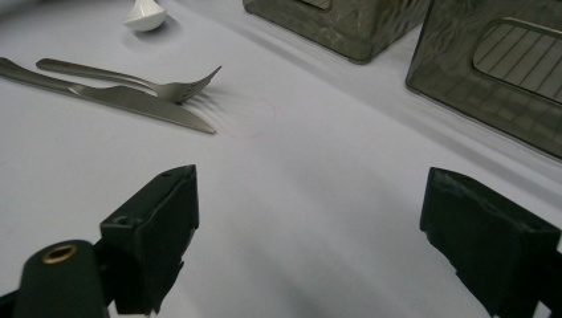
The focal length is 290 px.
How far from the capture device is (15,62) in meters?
0.26

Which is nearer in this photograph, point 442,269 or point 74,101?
point 442,269

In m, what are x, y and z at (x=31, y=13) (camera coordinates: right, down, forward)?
(-0.280, -0.163, 0.322)

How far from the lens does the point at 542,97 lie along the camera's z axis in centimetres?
14.7

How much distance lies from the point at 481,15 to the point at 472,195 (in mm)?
119

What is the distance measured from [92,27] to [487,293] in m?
0.37

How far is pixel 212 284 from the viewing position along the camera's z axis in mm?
132

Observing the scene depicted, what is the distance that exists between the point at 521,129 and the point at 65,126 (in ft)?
0.97

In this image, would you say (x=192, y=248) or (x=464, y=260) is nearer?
(x=464, y=260)

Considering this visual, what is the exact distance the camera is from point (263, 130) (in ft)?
0.62

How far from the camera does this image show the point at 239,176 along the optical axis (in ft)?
0.55

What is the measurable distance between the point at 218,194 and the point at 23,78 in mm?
212

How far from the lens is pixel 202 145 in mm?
184

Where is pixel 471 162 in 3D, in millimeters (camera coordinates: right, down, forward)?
(107, 2, 161)

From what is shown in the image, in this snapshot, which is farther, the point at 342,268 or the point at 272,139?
the point at 272,139

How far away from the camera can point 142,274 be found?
0.06 meters

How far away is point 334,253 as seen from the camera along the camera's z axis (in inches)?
5.35
